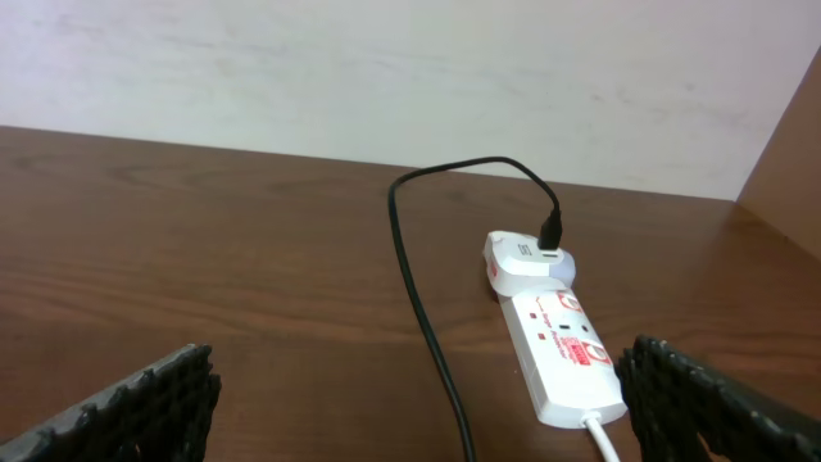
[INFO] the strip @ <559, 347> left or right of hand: right
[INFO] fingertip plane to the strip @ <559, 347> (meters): 0.17
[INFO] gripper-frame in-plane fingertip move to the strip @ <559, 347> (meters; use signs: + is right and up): 0.11, -0.14
